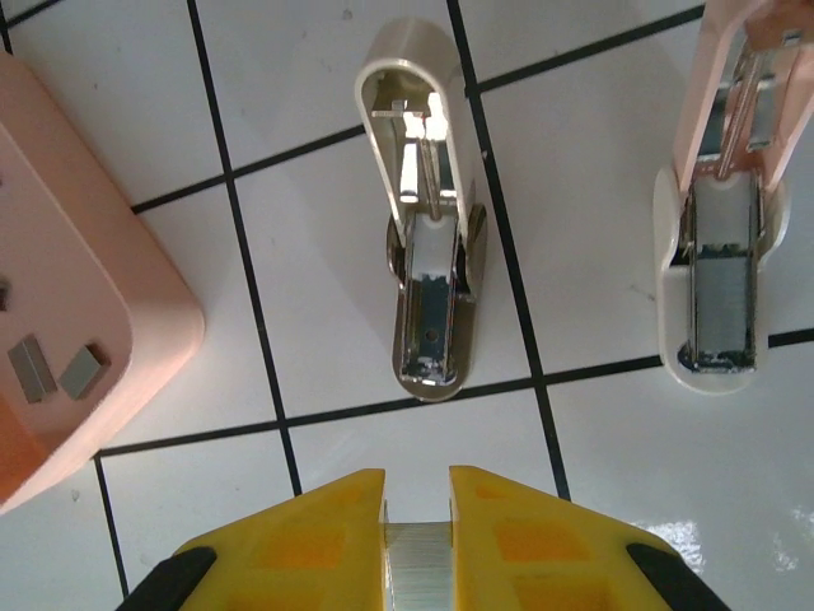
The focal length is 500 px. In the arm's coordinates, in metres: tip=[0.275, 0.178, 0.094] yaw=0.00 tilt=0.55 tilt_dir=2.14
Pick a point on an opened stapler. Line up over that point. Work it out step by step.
Opened stapler: pixel (426, 299)
Where the gripper would land: (491, 407)
Error right in the image ~ -0.017 m
Error up in the image ~ 0.037 m
Image right, in the arm's axes = (cos(yaw), sin(yaw)) = (cos(0.00), sin(0.00)) = (1.000, 0.000)
Image up, in the arm's axes = (-sin(yaw), cos(yaw)) = (0.000, 1.000)
Move = error right * image right + error up * image up = -0.017 * (1.000, 0.000) + 0.037 * (0.000, 1.000) = (-0.017, 0.037) m
New position = tip + move = (0.275, 0.178) + (-0.017, 0.037) = (0.258, 0.215) m
Length of the move = sqrt((-0.017)**2 + 0.037**2) = 0.041 m
Already lined up (within 0.02 m)? 0.041 >= 0.02, so no
